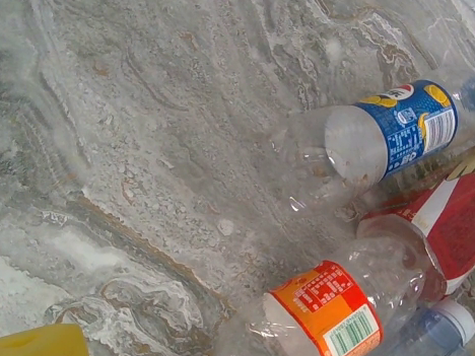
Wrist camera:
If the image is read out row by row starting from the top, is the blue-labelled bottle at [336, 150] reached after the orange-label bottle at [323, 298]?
No.
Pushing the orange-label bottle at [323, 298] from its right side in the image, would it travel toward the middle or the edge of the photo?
The middle.
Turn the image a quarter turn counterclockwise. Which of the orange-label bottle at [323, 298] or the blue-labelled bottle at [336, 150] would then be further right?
The orange-label bottle.
